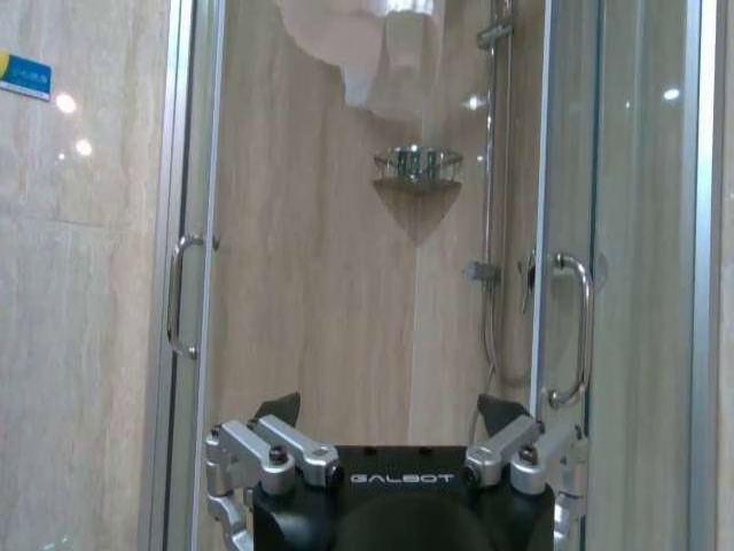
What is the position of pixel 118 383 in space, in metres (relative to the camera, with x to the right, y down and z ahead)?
(-0.628, 0.190, 0.918)

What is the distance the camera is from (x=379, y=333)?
1.304 metres

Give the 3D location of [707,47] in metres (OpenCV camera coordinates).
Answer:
(0.585, -0.306, 0.659)

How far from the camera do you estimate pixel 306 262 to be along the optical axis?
1.169 meters

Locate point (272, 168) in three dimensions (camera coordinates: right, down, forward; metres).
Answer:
(-0.297, -0.251, 1.109)

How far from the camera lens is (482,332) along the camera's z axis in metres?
1.107

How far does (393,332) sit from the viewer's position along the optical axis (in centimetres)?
133.7

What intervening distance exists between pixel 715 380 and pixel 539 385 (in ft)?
1.382

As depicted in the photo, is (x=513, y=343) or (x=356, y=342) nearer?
(x=513, y=343)

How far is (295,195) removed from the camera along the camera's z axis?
1.149 metres

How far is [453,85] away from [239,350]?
942mm

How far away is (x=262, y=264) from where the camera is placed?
3.596 ft

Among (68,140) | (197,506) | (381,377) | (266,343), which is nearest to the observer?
(197,506)

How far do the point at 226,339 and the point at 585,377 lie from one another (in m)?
0.888

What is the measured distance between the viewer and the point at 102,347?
0.902m

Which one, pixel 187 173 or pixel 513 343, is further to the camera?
pixel 513 343

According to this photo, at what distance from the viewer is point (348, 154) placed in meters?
1.237

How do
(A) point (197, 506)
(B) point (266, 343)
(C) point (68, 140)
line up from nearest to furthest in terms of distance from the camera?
(A) point (197, 506) → (C) point (68, 140) → (B) point (266, 343)

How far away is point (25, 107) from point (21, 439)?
21.83 inches

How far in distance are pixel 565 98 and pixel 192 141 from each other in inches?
22.89

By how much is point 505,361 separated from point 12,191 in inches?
48.06

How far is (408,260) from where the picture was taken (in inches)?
53.78

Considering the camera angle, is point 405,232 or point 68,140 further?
point 405,232
